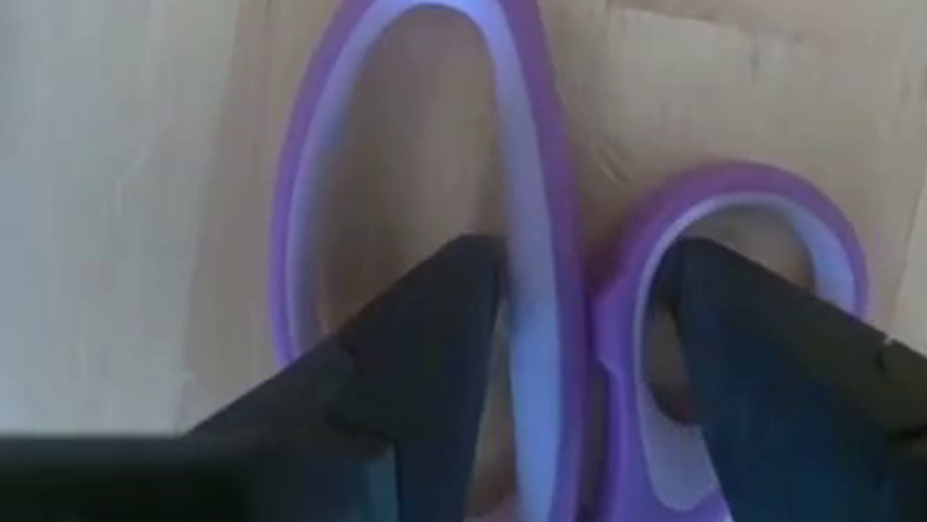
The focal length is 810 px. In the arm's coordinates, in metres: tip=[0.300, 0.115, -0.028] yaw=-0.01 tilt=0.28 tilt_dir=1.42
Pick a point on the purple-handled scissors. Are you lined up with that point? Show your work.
Purple-handled scissors: pixel (655, 515)
Spot straight below the gripper: (588, 288)
Error right in the picture ≈ 0.008 m
Error up in the picture ≈ -0.027 m
Picture right, in the arm's axes = (cos(yaw), sin(yaw)) = (cos(-0.01), sin(-0.01)) = (1.000, -0.010)
Picture up, in the arm's axes = (-sin(yaw), cos(yaw)) = (0.010, 1.000)
Move = error right × picture right + error up × picture up = 0.008 × (1.000, -0.010) + (-0.027) × (0.010, 1.000) = (0.008, -0.027) m
Goal = tip + move = (0.300, 0.115) + (0.008, -0.027) = (0.308, 0.088) m
Length of the move = √(0.008² + (-0.027)²) = 0.028 m
Lined up (within 0.02 m)? 0.028 ≥ 0.02, so no
